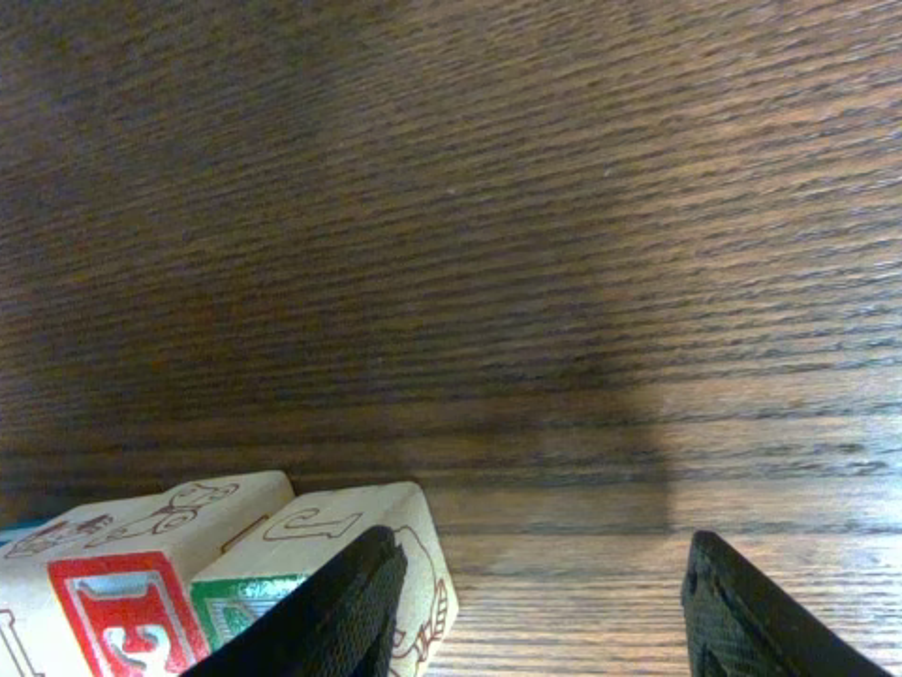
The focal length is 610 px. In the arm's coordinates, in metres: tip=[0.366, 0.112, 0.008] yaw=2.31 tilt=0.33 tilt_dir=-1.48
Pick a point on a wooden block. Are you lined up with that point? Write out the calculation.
Wooden block: pixel (320, 523)
Going straight down, the gripper lands at: (562, 506)
Offset right in the picture ≈ -0.042 m
Offset up in the picture ≈ -0.003 m
Picture right, in the arm's axes = (cos(yaw), sin(yaw)) = (cos(2.31), sin(2.31)) = (-0.674, 0.739)
Picture up, in the arm's axes = (-sin(yaw), cos(yaw)) = (-0.739, -0.674)
Move = offset right × picture right + offset up × picture up = -0.042 × (-0.674, 0.739) + (-0.003) × (-0.739, -0.674) = (0.031, -0.029) m
Goal = tip + move = (0.366, 0.112) + (0.031, -0.029) = (0.397, 0.083) m
Length of the move = √(0.031² + (-0.029)²) = 0.042 m
Lined up (within 0.02 m)? 0.042 ≥ 0.02, so no
